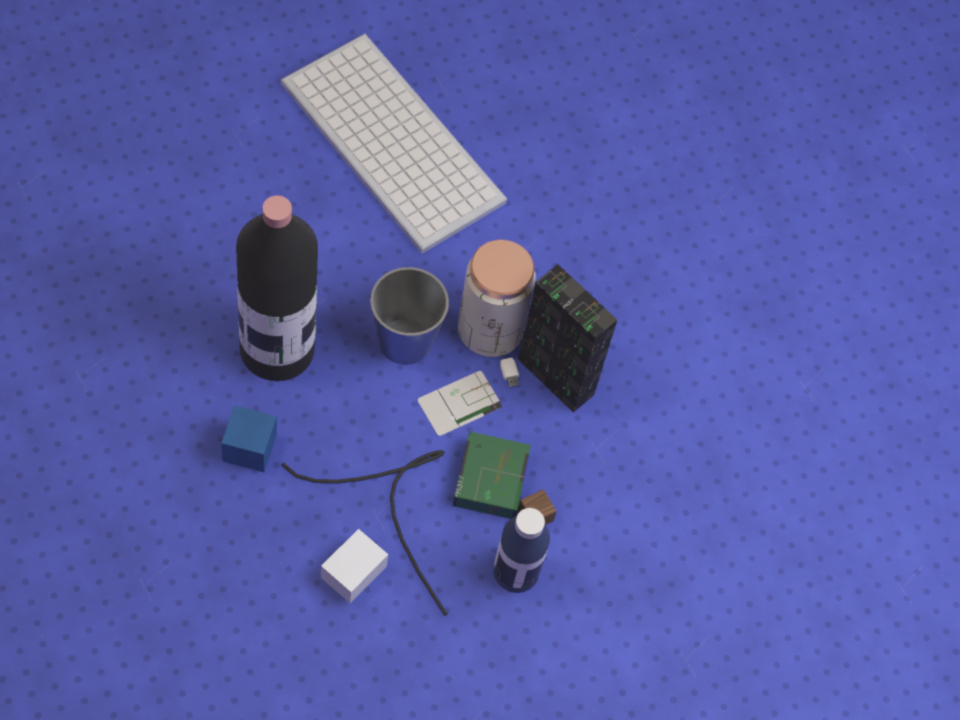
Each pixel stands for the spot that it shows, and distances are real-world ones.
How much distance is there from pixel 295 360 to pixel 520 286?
276 mm

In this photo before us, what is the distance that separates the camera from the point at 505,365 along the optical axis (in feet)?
7.78

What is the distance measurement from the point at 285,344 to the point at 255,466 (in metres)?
0.14

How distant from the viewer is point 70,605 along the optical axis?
2195 millimetres

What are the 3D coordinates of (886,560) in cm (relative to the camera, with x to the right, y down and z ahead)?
(46.7, 23.0, 230.7)

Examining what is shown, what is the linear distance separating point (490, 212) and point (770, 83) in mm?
427

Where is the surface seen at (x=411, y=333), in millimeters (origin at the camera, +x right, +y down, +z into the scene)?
(-78, -30, 2279)

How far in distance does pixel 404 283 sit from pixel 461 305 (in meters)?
0.07

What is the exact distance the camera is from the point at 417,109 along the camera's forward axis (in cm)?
252.0

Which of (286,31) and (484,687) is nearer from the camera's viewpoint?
(484,687)

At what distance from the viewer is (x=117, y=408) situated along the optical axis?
2.31 m

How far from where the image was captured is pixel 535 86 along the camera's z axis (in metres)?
2.57

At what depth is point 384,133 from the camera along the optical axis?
8.211ft

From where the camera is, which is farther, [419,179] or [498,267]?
[419,179]

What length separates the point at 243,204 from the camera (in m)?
2.45

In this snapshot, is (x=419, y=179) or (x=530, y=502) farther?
(x=419, y=179)

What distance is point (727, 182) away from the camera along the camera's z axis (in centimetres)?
253.1

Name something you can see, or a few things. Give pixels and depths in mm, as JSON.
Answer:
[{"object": "box", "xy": [491, 475], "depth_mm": 2282}]
